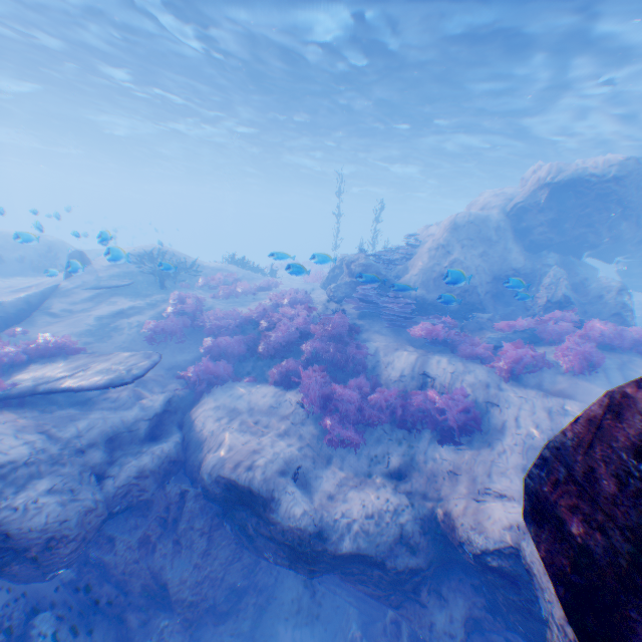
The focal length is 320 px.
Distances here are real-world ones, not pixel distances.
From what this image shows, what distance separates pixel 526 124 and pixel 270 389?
22113 mm

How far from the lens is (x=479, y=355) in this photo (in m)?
9.62

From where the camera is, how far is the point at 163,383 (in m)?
9.78

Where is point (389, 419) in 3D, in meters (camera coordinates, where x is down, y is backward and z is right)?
(2.63, -8.53, 1.83)

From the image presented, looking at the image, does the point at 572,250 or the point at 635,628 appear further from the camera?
the point at 572,250

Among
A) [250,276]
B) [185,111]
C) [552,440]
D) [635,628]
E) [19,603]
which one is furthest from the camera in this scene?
[185,111]

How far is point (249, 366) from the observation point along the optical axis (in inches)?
433

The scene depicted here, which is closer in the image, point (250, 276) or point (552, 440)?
point (552, 440)

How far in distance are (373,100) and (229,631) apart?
24.0m

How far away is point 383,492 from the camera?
6.73m

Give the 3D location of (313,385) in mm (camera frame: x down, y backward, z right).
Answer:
(1770, -8781, -206)

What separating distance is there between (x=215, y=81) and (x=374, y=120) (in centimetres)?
1007

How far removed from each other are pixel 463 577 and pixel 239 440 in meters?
5.56

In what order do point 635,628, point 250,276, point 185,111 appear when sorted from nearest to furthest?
point 635,628, point 250,276, point 185,111

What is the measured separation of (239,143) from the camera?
29.5m

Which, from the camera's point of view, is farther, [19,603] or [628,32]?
[628,32]

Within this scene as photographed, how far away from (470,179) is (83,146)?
43.1 metres

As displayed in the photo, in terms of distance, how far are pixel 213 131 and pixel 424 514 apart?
100 feet

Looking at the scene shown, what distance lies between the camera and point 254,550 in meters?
7.11

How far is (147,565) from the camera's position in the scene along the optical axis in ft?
22.8

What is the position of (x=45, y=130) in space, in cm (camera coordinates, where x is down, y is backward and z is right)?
(-1895, -3200, -2745)

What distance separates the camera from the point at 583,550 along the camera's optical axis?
6.68 ft

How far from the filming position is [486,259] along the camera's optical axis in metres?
13.2
